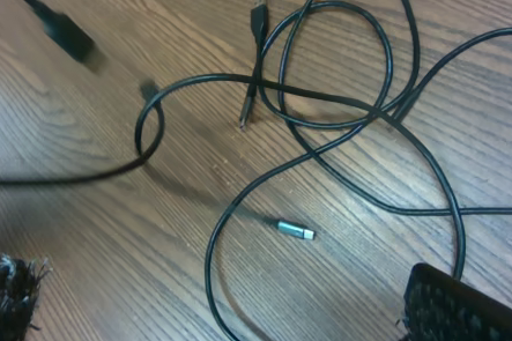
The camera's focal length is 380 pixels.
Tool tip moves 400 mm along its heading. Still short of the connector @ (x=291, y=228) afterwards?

no

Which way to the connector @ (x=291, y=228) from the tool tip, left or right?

right

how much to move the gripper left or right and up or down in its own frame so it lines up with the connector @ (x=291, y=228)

right: 51 mm; down: 112 mm

